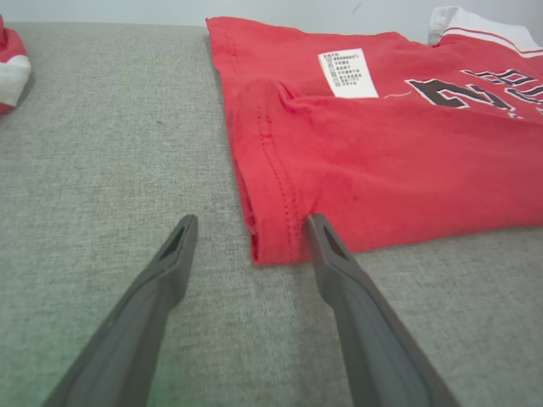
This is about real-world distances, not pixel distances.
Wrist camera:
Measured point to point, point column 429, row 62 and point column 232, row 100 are 7.5 in apart.
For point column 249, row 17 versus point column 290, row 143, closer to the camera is point column 290, row 143.
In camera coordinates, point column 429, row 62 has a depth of 9.2 in.
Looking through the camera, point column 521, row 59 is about 11.7 in away.
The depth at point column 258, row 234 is 3.8 in.
